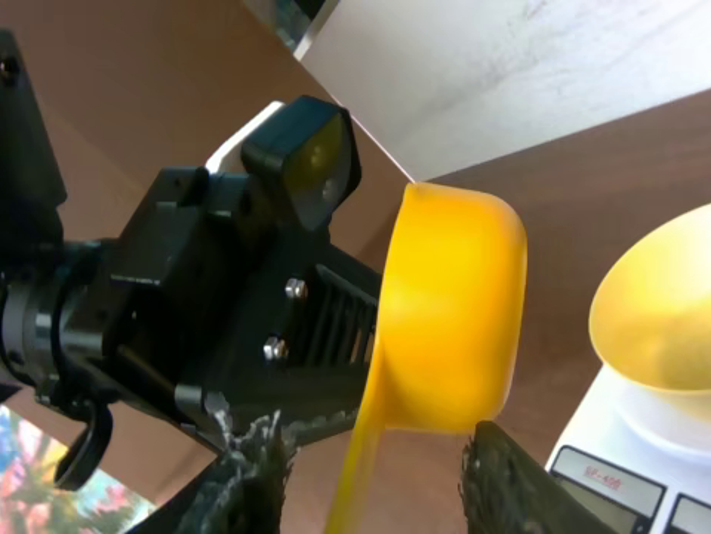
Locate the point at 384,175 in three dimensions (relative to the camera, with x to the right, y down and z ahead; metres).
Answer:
(0.066, -0.202, 1.064)

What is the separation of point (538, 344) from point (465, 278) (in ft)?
1.114

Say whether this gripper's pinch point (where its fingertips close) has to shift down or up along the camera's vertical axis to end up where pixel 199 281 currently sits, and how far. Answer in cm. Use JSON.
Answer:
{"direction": "up", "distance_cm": 3.1}

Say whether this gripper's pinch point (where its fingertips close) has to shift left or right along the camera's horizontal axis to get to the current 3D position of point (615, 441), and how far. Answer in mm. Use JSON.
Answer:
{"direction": "right", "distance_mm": 142}

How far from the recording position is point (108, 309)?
0.123 metres

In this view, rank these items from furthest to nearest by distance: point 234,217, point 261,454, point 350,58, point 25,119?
point 350,58 > point 25,119 > point 234,217 > point 261,454

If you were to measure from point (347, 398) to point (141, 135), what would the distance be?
89.4 cm

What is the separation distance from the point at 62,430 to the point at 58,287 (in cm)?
84.5

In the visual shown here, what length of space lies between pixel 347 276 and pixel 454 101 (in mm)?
705

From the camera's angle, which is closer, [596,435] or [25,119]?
[25,119]

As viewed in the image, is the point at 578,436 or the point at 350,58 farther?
the point at 350,58

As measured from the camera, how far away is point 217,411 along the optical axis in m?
0.131

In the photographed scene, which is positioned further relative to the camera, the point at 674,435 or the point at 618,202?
the point at 618,202

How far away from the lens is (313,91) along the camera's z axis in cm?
101.7

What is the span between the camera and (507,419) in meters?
0.371

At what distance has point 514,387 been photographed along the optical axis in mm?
390

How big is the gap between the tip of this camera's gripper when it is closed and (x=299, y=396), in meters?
0.044

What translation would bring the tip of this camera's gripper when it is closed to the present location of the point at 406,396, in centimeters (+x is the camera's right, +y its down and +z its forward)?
(0.6, -0.7, 0.9)

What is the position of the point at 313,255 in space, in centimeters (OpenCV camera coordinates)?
(-1.3, -0.4, 15.8)

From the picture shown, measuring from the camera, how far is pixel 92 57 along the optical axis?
867mm

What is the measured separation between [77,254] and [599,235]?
43.6 cm

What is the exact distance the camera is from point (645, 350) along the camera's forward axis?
259 millimetres

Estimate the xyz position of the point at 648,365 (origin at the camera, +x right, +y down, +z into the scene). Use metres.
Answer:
(0.160, 0.054, 0.253)

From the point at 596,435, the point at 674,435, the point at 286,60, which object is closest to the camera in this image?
the point at 674,435

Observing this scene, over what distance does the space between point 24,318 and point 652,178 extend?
0.504 m

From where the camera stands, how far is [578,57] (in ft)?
1.847

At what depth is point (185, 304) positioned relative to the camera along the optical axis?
0.450 ft
